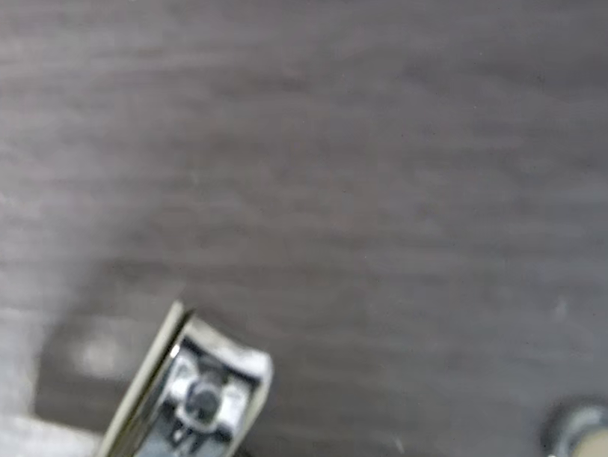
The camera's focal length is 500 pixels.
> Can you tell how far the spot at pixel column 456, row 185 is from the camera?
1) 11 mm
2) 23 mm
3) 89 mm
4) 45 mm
3)
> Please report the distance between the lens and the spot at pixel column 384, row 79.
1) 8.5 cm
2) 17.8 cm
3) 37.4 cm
1)
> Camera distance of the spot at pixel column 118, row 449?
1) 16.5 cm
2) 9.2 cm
2)
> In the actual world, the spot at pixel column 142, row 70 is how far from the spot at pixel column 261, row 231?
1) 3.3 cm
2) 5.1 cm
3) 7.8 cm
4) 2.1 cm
1)
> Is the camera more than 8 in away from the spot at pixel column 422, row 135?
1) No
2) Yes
1)
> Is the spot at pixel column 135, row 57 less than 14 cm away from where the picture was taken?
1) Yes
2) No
1)
